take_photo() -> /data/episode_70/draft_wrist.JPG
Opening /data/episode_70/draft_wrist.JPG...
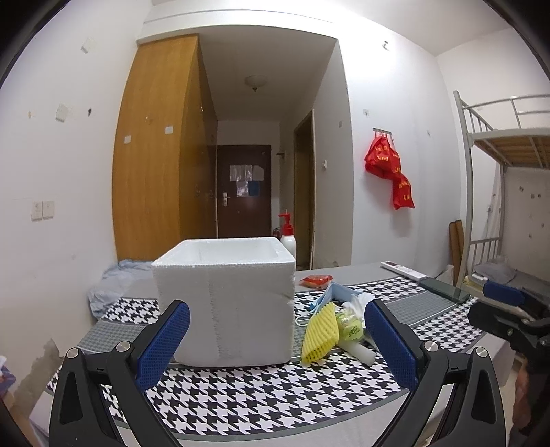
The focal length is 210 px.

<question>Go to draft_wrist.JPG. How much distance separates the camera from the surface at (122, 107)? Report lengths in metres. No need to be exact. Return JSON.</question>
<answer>{"value_m": 1.10}</answer>
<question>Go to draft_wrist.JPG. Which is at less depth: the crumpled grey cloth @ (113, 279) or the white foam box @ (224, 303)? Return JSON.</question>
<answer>{"value": "white foam box"}</answer>
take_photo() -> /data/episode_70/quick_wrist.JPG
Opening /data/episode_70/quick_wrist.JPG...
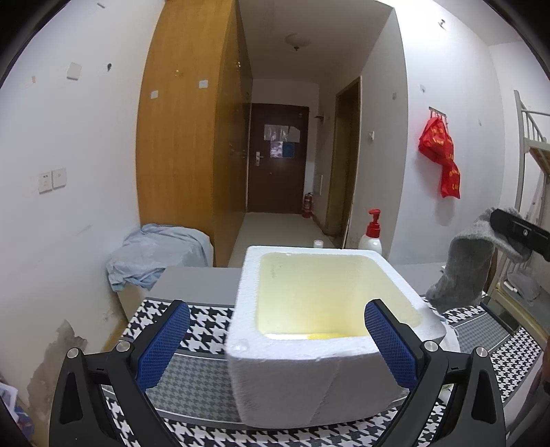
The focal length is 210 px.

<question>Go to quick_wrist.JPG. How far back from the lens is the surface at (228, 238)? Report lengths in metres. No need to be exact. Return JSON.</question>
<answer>{"value_m": 2.05}</answer>
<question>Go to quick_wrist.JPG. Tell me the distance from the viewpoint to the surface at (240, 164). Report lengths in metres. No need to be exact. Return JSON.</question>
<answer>{"value_m": 2.70}</answer>
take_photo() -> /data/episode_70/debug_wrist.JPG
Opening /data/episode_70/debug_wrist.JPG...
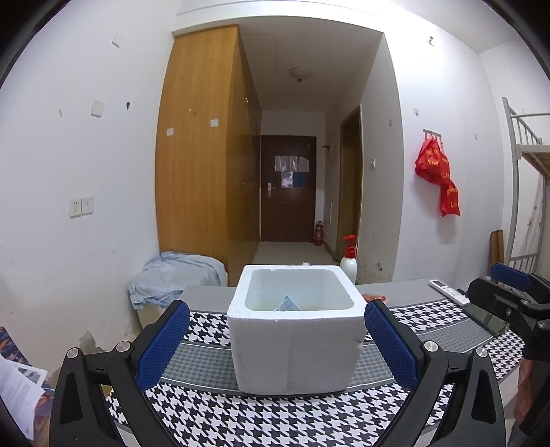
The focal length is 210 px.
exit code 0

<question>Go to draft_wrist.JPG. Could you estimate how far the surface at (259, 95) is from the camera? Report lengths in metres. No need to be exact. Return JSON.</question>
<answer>{"value_m": 2.59}</answer>
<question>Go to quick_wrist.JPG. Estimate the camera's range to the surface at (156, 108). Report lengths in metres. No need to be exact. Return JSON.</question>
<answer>{"value_m": 1.04}</answer>
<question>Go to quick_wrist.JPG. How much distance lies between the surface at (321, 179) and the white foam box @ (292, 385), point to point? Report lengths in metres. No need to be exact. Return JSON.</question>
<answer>{"value_m": 3.25}</answer>
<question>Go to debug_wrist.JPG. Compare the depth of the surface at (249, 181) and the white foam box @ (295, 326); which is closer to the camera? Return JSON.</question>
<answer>{"value": "white foam box @ (295, 326)"}</answer>
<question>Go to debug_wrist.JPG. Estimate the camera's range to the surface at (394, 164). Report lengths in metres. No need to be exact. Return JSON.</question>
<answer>{"value_m": 1.38}</answer>
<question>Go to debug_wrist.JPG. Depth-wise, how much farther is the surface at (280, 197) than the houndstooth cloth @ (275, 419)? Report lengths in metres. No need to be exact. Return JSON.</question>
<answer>{"value_m": 3.66}</answer>
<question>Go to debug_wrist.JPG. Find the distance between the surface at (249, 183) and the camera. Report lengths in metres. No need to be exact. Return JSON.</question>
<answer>{"value_m": 2.48}</answer>
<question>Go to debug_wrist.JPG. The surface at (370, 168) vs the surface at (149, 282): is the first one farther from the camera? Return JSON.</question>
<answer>{"value": true}</answer>
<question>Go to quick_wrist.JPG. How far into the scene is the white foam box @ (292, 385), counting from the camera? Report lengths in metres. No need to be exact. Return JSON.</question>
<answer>{"value_m": 0.13}</answer>
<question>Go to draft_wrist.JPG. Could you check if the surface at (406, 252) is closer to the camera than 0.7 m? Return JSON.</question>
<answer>{"value": false}</answer>
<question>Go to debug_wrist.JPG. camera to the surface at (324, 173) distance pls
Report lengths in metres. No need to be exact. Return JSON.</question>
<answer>{"value_m": 3.74}</answer>
